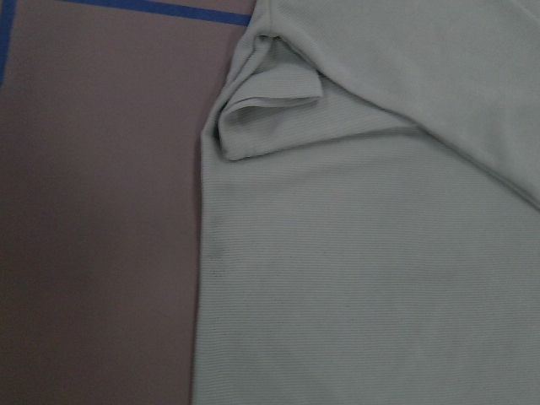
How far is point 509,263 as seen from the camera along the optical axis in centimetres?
31.2

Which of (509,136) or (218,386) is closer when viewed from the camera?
(218,386)

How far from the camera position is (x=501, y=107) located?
331 mm

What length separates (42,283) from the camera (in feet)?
0.873

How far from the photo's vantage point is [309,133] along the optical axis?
12.14 inches

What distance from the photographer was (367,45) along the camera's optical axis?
1.052 feet

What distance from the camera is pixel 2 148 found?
0.276 meters

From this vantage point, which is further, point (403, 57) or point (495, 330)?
point (403, 57)

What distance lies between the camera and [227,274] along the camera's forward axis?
0.917 feet

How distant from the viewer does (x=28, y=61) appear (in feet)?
0.942

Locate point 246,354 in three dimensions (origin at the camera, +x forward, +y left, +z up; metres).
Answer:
(0.277, 0.017, -0.106)

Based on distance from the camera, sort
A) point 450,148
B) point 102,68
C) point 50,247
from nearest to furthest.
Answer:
point 50,247, point 102,68, point 450,148

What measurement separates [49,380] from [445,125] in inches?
13.64

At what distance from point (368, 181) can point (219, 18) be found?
6.92 inches

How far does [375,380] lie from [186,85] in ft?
0.854

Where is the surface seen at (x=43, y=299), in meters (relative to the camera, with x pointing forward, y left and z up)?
(0.265, 0.153, -0.064)

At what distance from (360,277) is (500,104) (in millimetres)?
193

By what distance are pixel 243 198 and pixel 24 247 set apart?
154 millimetres

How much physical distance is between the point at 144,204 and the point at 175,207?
0.021 m

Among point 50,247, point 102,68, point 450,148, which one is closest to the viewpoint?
point 50,247

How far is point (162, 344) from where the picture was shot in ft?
0.888

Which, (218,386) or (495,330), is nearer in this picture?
(218,386)

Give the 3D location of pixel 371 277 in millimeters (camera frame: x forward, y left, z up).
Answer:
(295, -76, -54)
